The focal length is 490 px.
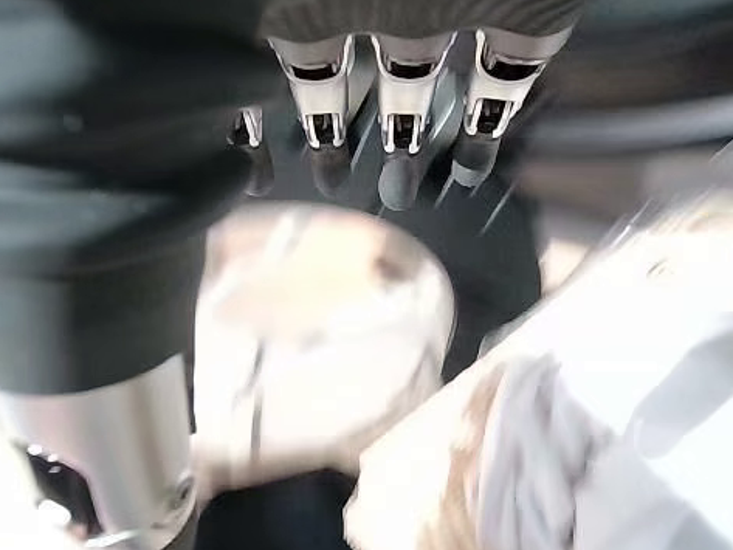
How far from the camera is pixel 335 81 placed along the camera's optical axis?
0.142 meters

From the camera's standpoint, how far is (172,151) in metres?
0.056

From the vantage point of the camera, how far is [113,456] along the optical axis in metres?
0.068

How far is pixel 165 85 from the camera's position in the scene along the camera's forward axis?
2.02 inches

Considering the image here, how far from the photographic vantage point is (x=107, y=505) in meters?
0.070

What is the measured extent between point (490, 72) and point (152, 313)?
0.107 metres

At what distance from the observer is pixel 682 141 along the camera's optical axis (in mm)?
286

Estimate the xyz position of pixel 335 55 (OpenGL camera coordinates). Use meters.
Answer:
(-0.008, 0.056, -0.130)

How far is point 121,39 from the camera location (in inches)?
1.84

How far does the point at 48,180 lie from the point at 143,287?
0.052ft

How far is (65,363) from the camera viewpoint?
0.059 meters

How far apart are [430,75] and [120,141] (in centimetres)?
11.1

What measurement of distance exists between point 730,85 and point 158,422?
303mm

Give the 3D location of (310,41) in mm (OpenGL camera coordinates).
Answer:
(-9, 38, -84)

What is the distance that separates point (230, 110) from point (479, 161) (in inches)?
5.04

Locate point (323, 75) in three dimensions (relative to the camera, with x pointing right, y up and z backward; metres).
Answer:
(-0.012, 0.054, -0.137)

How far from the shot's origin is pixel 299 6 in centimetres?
7.2
